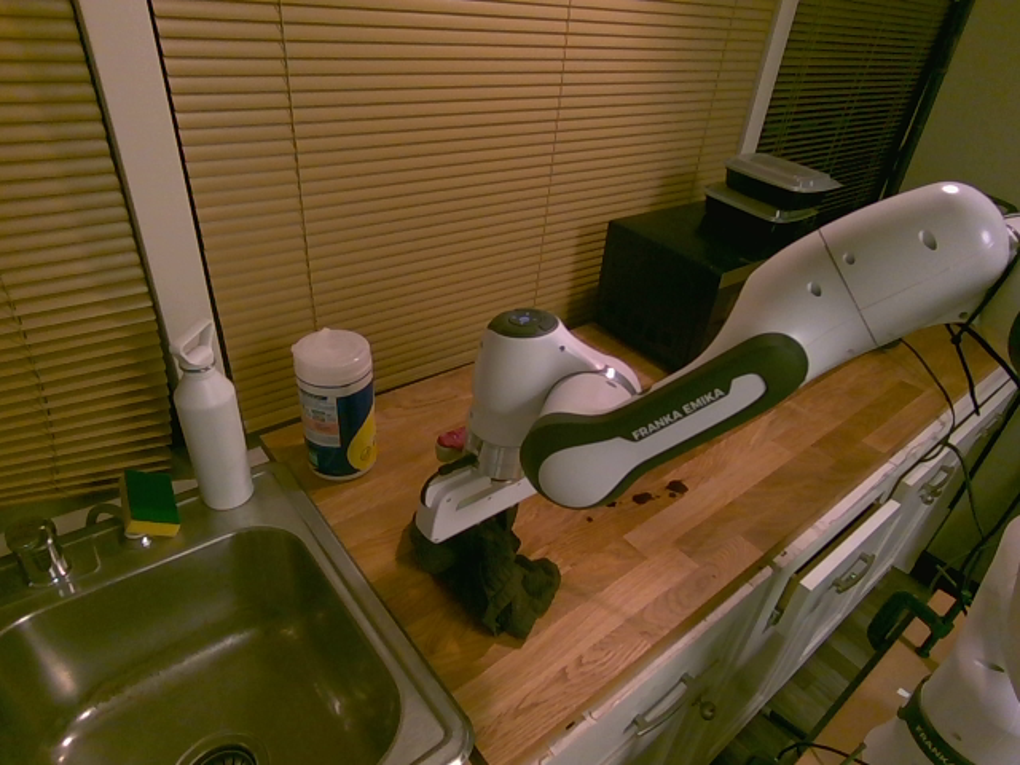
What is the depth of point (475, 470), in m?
0.699
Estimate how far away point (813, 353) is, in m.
0.501
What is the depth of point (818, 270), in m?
0.498
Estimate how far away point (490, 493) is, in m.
0.723
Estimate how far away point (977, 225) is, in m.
0.452
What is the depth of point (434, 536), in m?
0.694
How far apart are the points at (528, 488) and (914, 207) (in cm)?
48.1
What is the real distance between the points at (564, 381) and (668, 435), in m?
0.137
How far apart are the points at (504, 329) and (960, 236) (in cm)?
37.0
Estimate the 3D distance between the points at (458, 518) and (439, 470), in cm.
7.2
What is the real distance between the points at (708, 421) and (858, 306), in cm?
14.2
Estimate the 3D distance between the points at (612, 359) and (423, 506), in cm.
25.8
